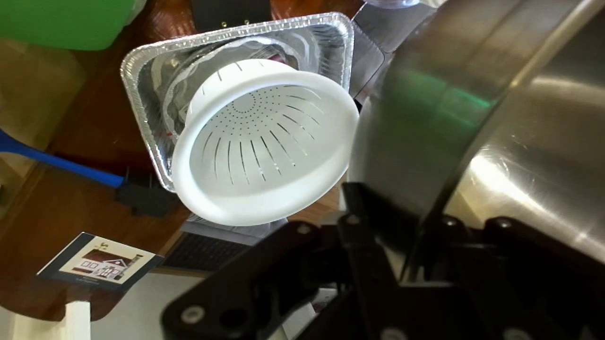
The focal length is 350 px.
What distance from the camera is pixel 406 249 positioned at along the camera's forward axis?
13.0 cm

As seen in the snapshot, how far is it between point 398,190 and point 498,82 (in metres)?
0.05

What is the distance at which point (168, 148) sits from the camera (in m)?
0.54

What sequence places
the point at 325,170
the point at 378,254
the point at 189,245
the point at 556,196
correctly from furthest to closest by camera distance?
the point at 189,245 > the point at 325,170 > the point at 556,196 > the point at 378,254

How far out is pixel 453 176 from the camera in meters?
0.11

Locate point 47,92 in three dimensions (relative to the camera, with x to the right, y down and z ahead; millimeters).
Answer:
(-442, -137, 597)

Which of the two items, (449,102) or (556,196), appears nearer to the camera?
(449,102)

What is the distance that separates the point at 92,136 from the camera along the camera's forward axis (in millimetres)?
525

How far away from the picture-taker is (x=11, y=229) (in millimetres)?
562

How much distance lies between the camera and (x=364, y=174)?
0.15m

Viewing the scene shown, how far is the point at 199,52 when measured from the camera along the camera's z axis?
457mm

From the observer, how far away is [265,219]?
0.52 metres

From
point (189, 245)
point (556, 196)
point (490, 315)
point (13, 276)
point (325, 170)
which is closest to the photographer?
point (490, 315)

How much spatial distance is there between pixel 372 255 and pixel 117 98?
517 millimetres

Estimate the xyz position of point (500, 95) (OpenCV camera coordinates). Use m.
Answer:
(0.055, -0.022, 0.098)

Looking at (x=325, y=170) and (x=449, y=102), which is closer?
(x=449, y=102)

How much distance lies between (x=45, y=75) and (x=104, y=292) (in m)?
0.46

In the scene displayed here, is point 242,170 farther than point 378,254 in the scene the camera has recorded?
Yes

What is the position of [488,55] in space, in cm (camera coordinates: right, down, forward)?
(5.5, -3.5, 10.4)

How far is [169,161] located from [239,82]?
22.6cm

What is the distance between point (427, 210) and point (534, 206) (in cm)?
13.7

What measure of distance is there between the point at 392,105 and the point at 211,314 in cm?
9.4

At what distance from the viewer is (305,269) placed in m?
0.12
